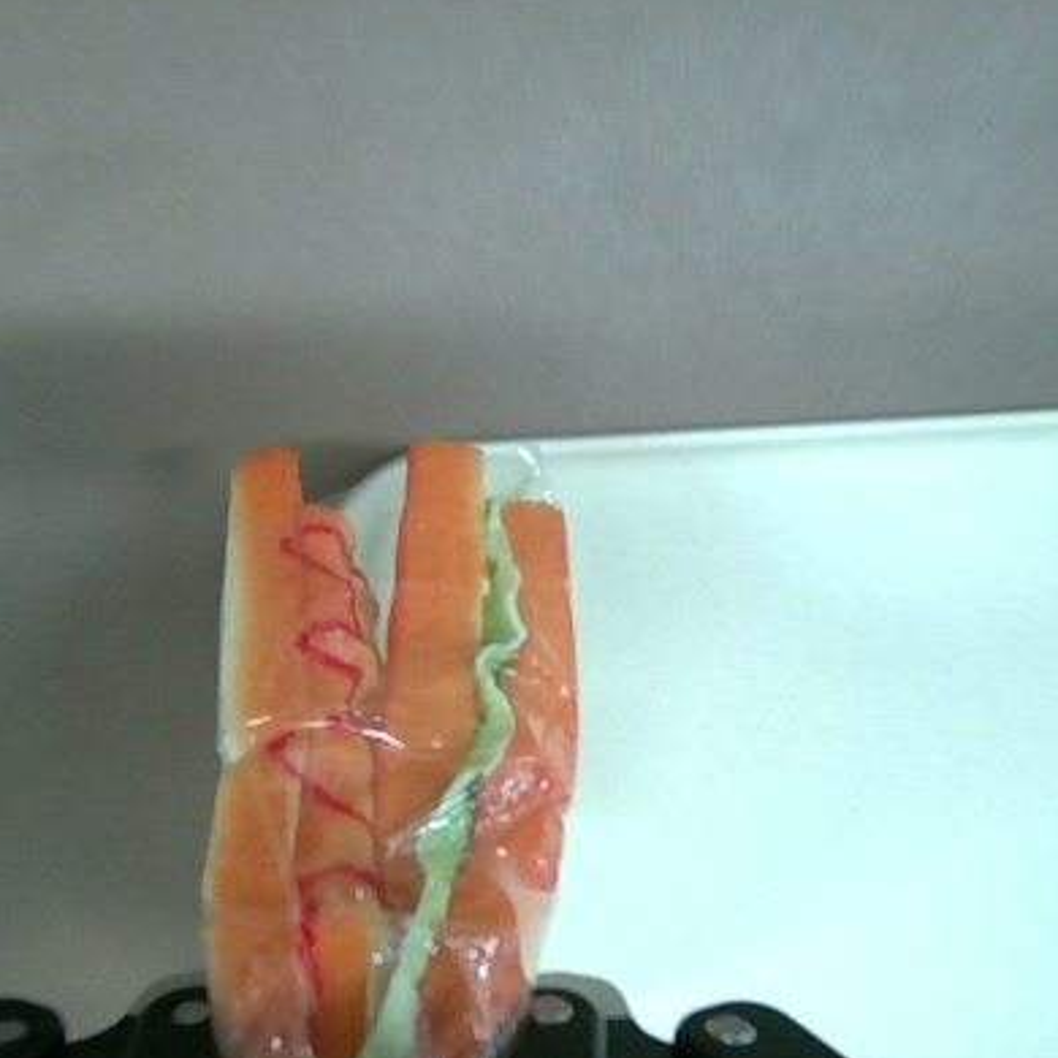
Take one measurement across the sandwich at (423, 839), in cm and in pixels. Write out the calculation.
Real span ~ 4.0 cm
Edges: (213, 826), (563, 849)
Apparent span = sqrt((563 - 213)**2 + (849 - 826)**2) = 351 px
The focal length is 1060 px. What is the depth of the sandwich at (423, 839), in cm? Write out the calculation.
Depth = focal length * real span / apparent span = 1060 * 4.0 / 351 = 12.1 cm
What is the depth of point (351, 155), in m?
0.216
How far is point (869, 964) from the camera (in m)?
0.283
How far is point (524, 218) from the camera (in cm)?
22.2
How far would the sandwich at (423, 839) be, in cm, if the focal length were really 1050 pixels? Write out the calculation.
Depth = focal length * real span / apparent span = 1050 * 4.0 / 351 = 12.0 cm
